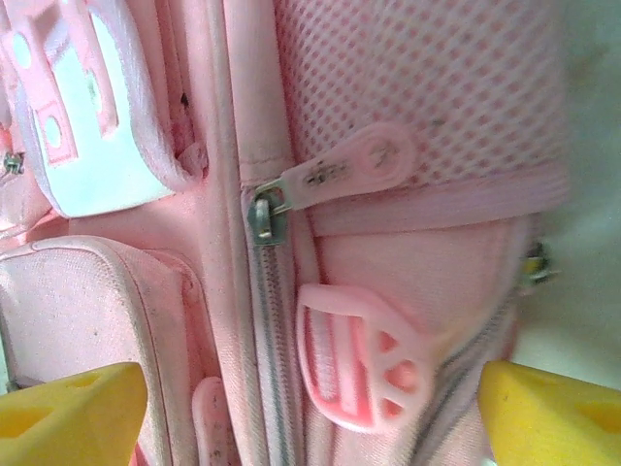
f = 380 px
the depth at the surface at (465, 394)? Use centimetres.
Around 9.5 cm.

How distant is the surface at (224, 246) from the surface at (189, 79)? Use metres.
About 0.049 m.

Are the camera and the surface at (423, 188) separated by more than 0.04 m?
yes

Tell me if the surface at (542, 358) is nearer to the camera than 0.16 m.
yes

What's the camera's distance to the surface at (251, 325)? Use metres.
0.103 m from the camera.

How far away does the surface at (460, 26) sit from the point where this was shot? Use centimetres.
The surface at (460, 26) sits about 7.4 cm away.

